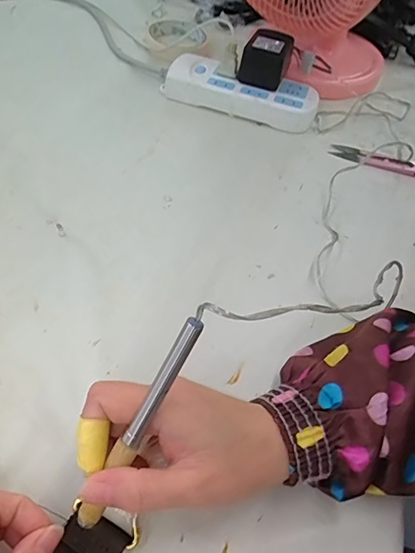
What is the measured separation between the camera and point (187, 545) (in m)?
0.25

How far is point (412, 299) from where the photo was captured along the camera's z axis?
0.38 metres

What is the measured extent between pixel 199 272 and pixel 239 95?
25.6 cm

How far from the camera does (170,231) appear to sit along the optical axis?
40.7cm

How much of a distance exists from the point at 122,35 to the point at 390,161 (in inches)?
16.29

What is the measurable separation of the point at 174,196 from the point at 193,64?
215 mm

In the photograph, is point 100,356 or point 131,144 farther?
point 131,144

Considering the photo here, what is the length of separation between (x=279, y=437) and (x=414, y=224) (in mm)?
301

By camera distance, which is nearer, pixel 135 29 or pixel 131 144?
pixel 131 144

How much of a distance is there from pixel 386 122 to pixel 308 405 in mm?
432

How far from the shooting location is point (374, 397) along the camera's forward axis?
243 mm

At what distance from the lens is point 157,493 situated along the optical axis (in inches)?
8.29

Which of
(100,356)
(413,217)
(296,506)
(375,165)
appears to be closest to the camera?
(296,506)

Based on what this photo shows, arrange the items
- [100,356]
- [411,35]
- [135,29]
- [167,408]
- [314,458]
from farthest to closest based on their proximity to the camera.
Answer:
[411,35], [135,29], [100,356], [314,458], [167,408]

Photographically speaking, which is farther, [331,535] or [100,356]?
[100,356]

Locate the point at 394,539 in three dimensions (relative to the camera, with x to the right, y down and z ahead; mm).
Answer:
(112, 157, 262)

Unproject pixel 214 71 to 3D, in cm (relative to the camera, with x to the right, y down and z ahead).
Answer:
(0.8, -25.4, 54.2)

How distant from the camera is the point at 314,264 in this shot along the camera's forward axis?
387 mm

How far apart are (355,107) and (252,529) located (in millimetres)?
500

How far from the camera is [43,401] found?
0.29 metres

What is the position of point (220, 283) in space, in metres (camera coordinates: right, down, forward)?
(0.011, 0.006, 0.371)

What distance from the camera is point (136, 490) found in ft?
0.69

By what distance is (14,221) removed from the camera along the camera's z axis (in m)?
0.39
